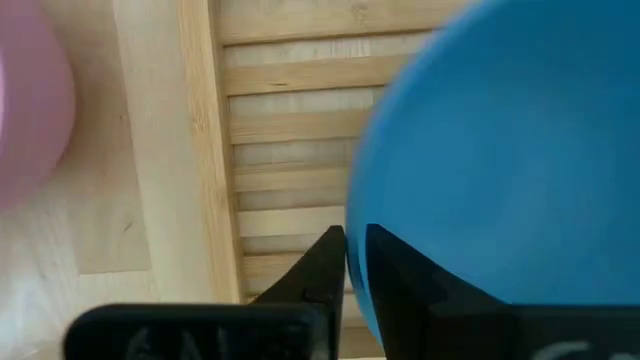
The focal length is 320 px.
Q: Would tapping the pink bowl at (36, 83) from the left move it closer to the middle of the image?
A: yes
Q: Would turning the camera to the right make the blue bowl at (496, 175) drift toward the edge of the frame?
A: no
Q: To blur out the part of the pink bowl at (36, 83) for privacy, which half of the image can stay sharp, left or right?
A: right
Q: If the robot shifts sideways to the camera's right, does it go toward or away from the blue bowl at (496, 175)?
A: toward
